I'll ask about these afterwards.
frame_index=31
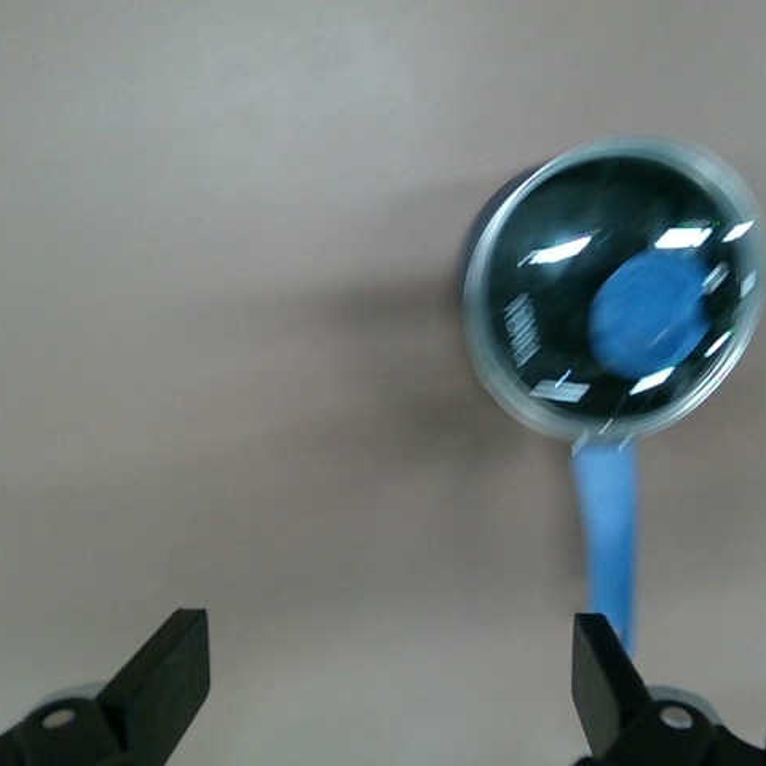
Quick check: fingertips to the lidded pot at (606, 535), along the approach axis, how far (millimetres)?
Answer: about 241 millimetres
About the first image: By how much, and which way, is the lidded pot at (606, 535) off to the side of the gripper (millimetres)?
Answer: 125 millimetres to the right
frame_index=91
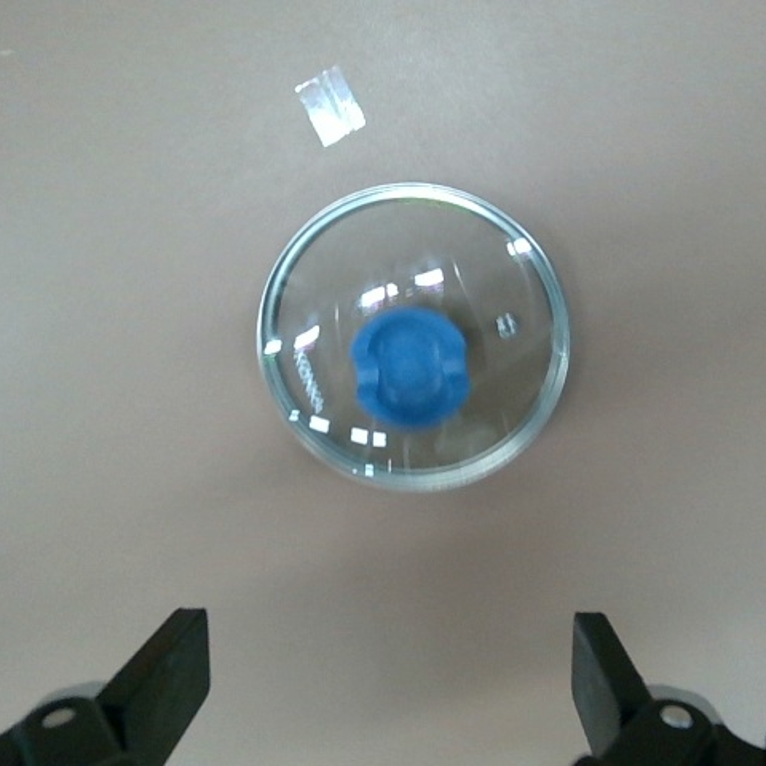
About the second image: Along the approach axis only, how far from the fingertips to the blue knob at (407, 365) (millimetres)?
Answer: about 142 millimetres
